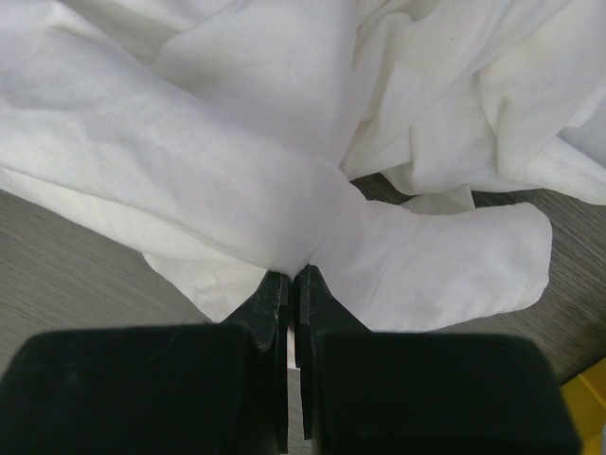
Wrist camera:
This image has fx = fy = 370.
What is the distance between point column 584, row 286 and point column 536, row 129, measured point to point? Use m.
0.130
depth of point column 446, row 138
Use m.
0.196
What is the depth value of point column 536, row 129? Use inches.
7.1
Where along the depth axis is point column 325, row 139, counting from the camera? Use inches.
6.2
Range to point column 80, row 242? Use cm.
25.2
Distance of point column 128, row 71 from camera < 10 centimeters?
No
